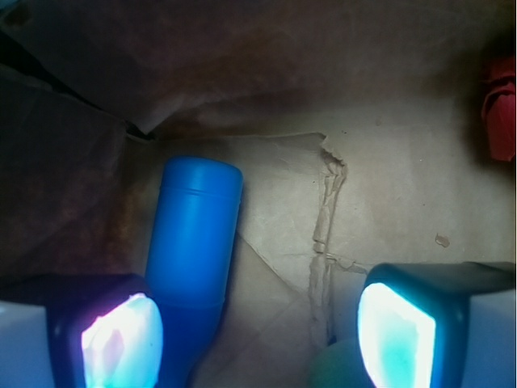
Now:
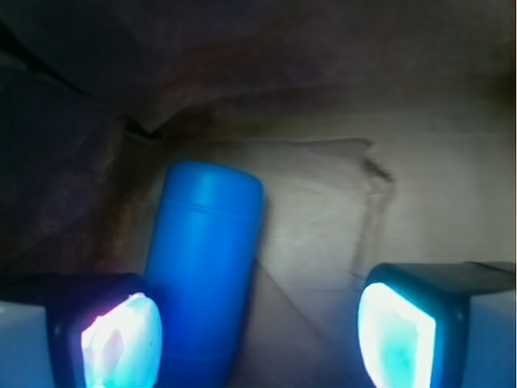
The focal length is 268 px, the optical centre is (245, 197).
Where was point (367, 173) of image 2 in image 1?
[324, 160]
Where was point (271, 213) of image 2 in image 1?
[249, 196]
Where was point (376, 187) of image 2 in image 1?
[331, 171]
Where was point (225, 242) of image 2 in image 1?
[212, 217]
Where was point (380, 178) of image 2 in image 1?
[334, 163]
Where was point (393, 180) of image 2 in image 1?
[344, 165]
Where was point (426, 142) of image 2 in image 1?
[372, 133]
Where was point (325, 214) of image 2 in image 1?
[293, 195]
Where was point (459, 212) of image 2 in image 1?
[398, 188]
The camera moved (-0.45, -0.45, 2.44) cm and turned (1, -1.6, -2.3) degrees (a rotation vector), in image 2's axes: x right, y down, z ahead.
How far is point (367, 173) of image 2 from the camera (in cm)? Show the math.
In image 1: (324, 160)
Lens distortion: small
Corrected for the turn = (324, 160) rotated by (-1, 1.6, 2.3) degrees = (333, 168)
Shift in x = 333 - 367 = -34 px
Pixels from centre = 333 - 245 = 88 px
Depth = (focal length * move right - pixels from centre * move ahead) / shift = (268 * (-0.45) - 88 * 2.44) / (-34) = (-120.6 - 214.72) / (-34) = -335.32 / (-34) = 9.9 cm
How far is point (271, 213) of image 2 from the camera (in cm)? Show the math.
In image 1: (249, 196)
Lens distortion: small
Corrected for the turn = (249, 196) rotated by (-1, 1.6, 2.3) degrees = (256, 201)
Shift in x = 256 - 271 = -15 px
Pixels from centre = 256 - 245 = 11 px
Depth = (focal length * move right - pixels from centre * move ahead) / shift = (268 * (-0.45) - 11 * 2.44) / (-15) = (-120.6 - 26.84) / (-15) = -147.44 / (-15) = 9.8 cm
